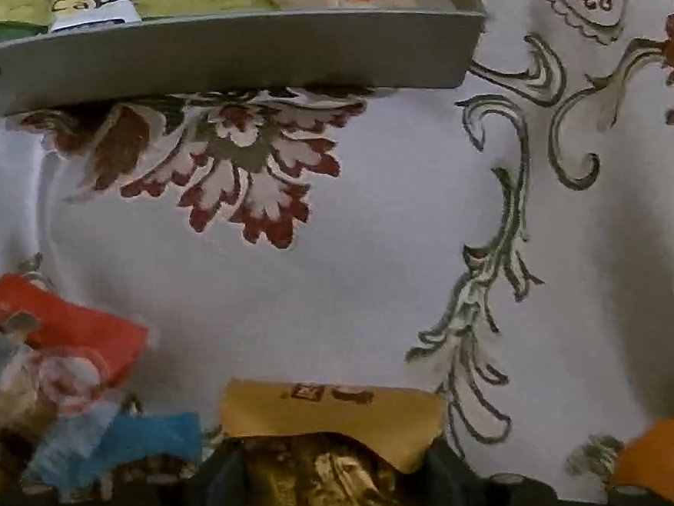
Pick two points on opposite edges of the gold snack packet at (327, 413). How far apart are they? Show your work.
Physical span ≈ 5.6 cm
Edges: (225, 393), (436, 436)
Apparent span = √((436 − 225)² + (436 − 393)²) = 215 px
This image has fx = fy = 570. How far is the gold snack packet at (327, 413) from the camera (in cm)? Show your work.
Distance from the camera = focal length × physical span / apparent span = 570 × 5.6 / 215 = 14.8 cm
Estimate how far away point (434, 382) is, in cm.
17.9
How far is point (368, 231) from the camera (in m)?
0.185
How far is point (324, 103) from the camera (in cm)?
19.1
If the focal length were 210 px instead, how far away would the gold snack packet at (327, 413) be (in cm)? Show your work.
Distance from the camera = focal length × physical span / apparent span = 210 × 5.6 / 215 = 5.5 cm
